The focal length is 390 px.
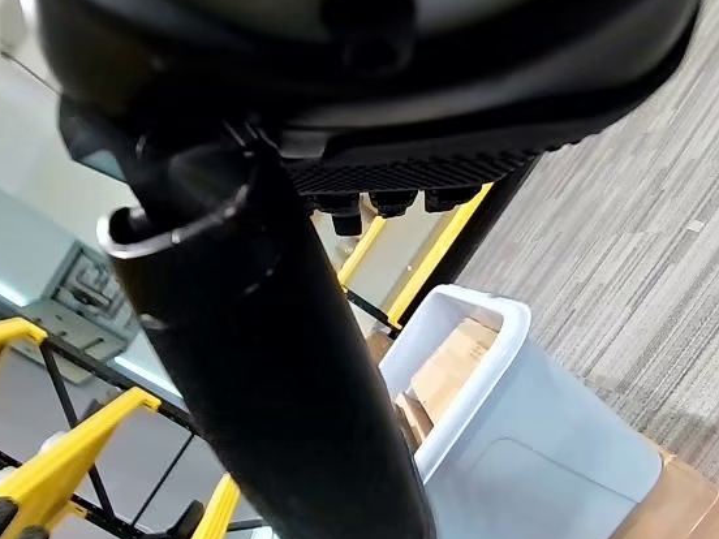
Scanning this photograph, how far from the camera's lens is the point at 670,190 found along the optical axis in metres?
1.09

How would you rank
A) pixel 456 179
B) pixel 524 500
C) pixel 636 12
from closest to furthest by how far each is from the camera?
pixel 636 12, pixel 456 179, pixel 524 500

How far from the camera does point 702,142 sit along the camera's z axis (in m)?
1.08

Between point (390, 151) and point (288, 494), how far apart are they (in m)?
0.06

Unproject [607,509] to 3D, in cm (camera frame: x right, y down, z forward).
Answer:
(30.9, 30.0, 47.9)

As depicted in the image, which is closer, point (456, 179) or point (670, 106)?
point (456, 179)

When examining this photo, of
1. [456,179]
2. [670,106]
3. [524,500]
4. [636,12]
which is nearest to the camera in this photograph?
[636,12]

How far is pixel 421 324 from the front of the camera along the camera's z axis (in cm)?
79.8

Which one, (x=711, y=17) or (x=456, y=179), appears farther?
(x=711, y=17)

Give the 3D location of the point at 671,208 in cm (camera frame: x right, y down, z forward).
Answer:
(79.3, -15.2, 104.0)

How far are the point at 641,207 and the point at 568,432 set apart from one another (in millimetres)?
953

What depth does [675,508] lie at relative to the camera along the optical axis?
491 millimetres

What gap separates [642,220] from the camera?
3.660ft

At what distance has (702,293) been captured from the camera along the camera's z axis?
0.81 m

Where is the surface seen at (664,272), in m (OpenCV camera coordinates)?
(0.702, 0.010, 0.930)

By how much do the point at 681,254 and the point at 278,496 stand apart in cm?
113.5

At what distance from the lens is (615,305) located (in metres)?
1.01

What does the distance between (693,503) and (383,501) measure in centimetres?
65.8

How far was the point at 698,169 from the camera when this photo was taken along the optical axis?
103.7 cm

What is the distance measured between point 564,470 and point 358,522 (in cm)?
51.6

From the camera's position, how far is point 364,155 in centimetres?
6.3

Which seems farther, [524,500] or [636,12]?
[524,500]

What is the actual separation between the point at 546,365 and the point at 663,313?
592mm
